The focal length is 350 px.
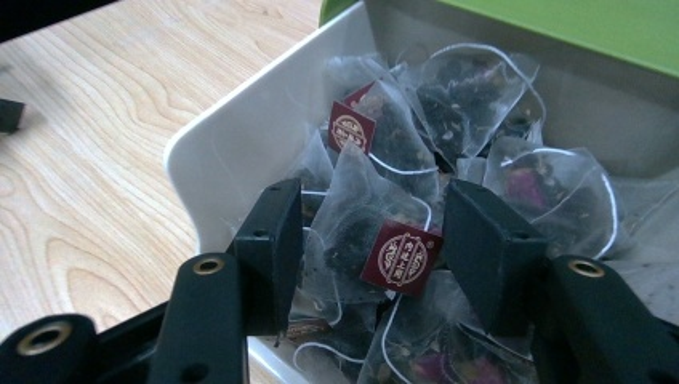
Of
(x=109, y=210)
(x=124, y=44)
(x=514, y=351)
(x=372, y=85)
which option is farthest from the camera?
(x=124, y=44)

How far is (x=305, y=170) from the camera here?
0.14m

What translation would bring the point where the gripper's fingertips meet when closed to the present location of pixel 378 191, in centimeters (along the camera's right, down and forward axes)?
(0.5, -0.7, 0.5)

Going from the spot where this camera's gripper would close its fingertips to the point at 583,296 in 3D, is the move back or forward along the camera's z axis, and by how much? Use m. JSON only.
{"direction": "back", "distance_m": 0.057}

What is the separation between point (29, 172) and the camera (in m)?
0.24

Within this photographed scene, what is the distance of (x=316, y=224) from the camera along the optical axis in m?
0.11

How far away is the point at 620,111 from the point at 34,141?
0.35 metres

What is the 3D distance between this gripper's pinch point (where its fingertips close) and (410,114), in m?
0.04

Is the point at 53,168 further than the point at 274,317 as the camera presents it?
Yes

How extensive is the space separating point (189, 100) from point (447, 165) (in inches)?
9.22

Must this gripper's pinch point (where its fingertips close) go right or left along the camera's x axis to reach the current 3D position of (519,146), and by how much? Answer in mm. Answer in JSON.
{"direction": "right", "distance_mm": 55}

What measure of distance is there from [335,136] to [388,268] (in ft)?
0.17

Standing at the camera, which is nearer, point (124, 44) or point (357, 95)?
point (357, 95)

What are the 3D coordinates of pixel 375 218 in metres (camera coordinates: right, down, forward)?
(0.011, 0.008, 0.109)

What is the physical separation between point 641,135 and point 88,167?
310 millimetres

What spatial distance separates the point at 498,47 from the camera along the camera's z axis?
12.5cm

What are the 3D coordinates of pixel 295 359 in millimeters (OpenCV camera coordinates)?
(-15, 56, 116)

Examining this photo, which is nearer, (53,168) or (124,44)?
(53,168)

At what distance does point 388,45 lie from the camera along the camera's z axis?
165mm

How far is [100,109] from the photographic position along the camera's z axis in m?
0.28

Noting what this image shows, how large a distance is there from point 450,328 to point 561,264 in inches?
1.89

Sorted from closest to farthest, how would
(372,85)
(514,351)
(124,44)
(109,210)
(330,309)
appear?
1. (514,351)
2. (330,309)
3. (372,85)
4. (109,210)
5. (124,44)

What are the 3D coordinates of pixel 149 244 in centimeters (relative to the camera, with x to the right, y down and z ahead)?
(-11.2, 3.1, 20.4)

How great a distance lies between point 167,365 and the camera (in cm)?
4.6

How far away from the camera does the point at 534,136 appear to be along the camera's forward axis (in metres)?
0.14

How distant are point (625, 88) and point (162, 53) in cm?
35.0

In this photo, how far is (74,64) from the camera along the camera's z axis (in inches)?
12.37
